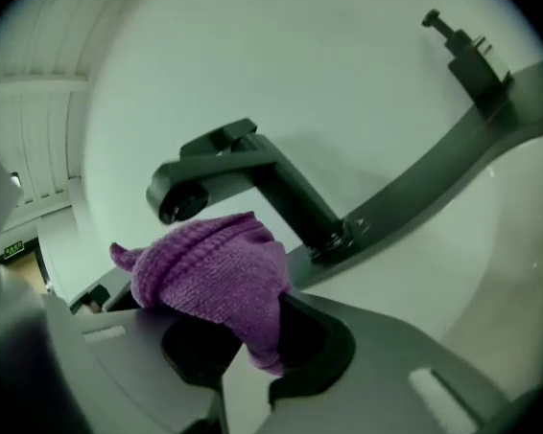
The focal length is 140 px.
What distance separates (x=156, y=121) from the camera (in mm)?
255

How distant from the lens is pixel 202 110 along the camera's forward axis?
0.21 metres

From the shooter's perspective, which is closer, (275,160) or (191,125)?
(275,160)

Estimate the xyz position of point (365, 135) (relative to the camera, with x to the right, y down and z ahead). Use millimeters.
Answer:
(124, -105, 156)

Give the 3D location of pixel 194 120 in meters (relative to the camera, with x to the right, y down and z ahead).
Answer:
(-0.147, -0.188, 0.225)

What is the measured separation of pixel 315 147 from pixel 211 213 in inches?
8.81

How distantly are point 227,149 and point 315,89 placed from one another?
0.15 metres

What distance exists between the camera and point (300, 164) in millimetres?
196

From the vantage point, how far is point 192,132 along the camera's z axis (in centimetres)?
23.5

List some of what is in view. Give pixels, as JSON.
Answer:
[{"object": "white basin", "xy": [491, 248]}, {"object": "cloth", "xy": [214, 272]}]

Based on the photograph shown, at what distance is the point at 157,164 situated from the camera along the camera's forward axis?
29.3 cm

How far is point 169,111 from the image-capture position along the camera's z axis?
23.6cm

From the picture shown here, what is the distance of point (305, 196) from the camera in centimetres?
13.8

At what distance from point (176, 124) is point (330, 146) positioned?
308 millimetres

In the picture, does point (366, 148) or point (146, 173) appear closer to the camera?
point (366, 148)

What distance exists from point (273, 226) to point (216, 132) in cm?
16.4

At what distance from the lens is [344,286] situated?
0.23 m

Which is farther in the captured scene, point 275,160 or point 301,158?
point 301,158
